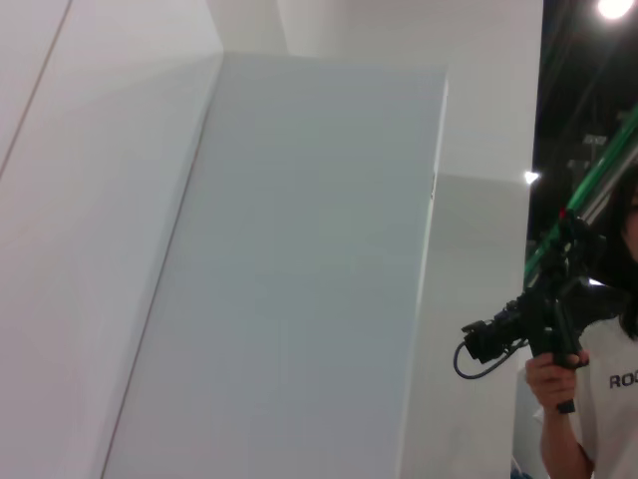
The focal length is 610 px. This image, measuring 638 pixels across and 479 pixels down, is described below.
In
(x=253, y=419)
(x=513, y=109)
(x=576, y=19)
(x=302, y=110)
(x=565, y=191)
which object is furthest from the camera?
(x=565, y=191)

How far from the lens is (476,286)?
1.897 m

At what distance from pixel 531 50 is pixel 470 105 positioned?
325 millimetres

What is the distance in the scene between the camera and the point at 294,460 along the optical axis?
29.70 inches

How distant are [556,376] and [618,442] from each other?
0.222 metres

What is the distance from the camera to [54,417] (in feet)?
2.140

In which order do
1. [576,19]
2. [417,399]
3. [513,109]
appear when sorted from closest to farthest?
[417,399] < [513,109] < [576,19]

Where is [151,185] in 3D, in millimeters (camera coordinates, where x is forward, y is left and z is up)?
(813, 216, 76)

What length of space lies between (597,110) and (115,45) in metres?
4.421

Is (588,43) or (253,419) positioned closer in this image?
(253,419)

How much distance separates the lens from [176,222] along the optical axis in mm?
897

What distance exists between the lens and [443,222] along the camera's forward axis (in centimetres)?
199.4

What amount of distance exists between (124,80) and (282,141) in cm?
28.2

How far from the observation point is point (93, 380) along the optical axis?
0.720 m

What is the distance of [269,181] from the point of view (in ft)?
3.004

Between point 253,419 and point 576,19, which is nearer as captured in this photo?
point 253,419

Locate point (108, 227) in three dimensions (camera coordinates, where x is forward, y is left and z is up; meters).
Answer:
(0.720, 0.241, 0.018)

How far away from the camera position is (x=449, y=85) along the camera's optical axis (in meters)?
2.192

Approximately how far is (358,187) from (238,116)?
23.1 centimetres

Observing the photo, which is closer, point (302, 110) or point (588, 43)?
point (302, 110)

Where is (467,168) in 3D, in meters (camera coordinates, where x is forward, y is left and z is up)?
(2.061, -0.522, 0.251)

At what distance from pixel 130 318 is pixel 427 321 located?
1.235m

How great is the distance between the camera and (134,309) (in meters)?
0.801
